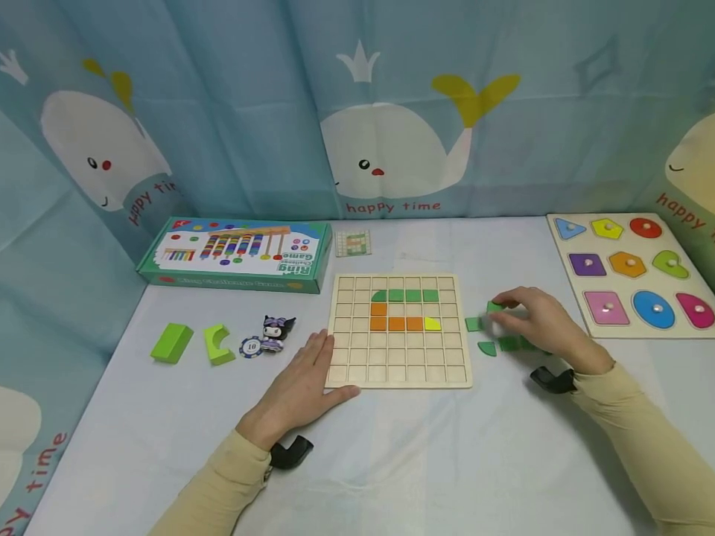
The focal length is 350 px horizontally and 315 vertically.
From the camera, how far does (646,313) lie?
1.787 ft

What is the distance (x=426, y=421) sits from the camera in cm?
48.3

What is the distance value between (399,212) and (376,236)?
0.072 metres

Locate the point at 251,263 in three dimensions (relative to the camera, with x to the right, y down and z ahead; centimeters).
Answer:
(-18.2, -0.9, 63.1)

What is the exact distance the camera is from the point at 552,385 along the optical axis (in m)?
0.457

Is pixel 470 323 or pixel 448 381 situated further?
pixel 470 323

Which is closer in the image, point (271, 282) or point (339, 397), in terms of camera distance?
point (339, 397)

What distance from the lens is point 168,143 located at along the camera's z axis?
62.7cm

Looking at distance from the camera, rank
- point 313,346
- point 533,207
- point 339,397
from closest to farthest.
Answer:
point 339,397 < point 313,346 < point 533,207

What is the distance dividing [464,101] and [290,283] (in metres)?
0.417

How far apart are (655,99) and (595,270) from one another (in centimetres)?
30.4

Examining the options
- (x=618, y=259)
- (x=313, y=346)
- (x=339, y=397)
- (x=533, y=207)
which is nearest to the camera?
(x=339, y=397)

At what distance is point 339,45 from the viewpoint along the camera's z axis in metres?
0.422

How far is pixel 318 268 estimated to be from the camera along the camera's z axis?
0.632m

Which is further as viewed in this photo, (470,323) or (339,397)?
(470,323)

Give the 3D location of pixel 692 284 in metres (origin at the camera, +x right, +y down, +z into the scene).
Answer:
(0.587, 0.032, 0.574)

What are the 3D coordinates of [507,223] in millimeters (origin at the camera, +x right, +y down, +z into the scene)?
(311, -102, 708)

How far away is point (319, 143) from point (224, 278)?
0.300m

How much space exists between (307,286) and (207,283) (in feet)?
0.578

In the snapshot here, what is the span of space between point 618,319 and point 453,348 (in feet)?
0.919

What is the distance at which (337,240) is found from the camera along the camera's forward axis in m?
0.710

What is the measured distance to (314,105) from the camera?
0.495 m

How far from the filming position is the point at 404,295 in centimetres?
61.3
